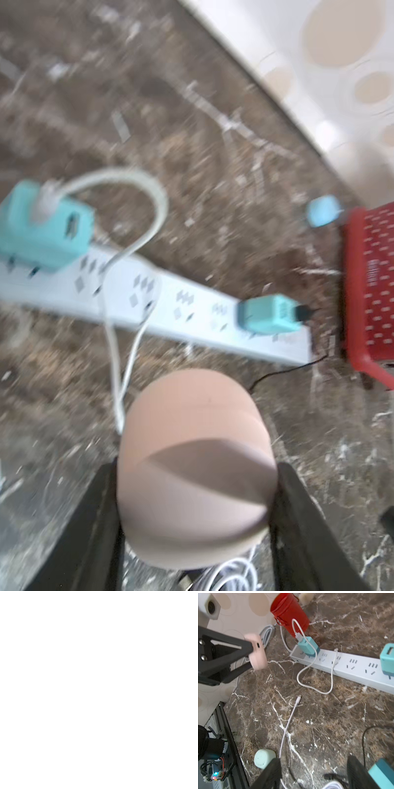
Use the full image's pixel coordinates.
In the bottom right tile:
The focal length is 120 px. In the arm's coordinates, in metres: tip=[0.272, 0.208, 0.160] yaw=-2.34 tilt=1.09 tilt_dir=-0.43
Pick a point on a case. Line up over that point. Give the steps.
Case: pixel (256, 651)
Where the gripper would land: (363, 768)
Gap right in the image ≈ -0.099 m
Gap up in the image ≈ 0.152 m
Image right, in the arm's axes = (cos(yaw), sin(yaw)) = (cos(-2.34), sin(-2.34)) = (-0.696, -0.718)
Image up, in the arm's axes = (-sin(yaw), cos(yaw)) = (0.718, -0.696)
Move = gap right × image right + gap up × image up = -0.099 × (-0.696, -0.718) + 0.152 × (0.718, -0.696) = (0.178, -0.035) m
New position = tip + move = (0.272, 0.208) + (0.178, -0.035) = (0.450, 0.173) m
Distance to move = √(0.178² + (-0.035)²) = 0.181 m
Lined up already (within 0.02 m)? 0.181 ≥ 0.02, so no
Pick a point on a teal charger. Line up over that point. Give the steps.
Teal charger: pixel (307, 647)
Where the gripper would land: (363, 768)
Gap right in the image ≈ -0.070 m
Gap up in the image ≈ 0.239 m
Image right, in the arm's axes = (cos(yaw), sin(yaw)) = (cos(-2.34), sin(-2.34)) = (-0.696, -0.718)
Image up, in the arm's axes = (-sin(yaw), cos(yaw)) = (0.718, -0.696)
Move = gap right × image right + gap up × image up = -0.070 × (-0.696, -0.718) + 0.239 × (0.718, -0.696) = (0.220, -0.116) m
New position = tip + move = (0.272, 0.208) + (0.220, -0.116) = (0.492, 0.092) m
Distance to move = √(0.220² + (-0.116)²) = 0.249 m
Lined up already (within 0.02 m)? 0.249 ≥ 0.02, so no
